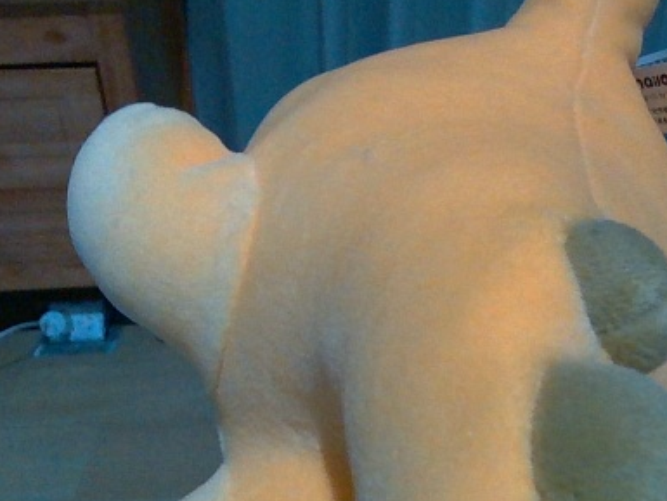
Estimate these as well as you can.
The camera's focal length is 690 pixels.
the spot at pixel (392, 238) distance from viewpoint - 3 in
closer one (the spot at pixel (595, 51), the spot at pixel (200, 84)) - The spot at pixel (595, 51)
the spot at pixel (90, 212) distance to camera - 6 in
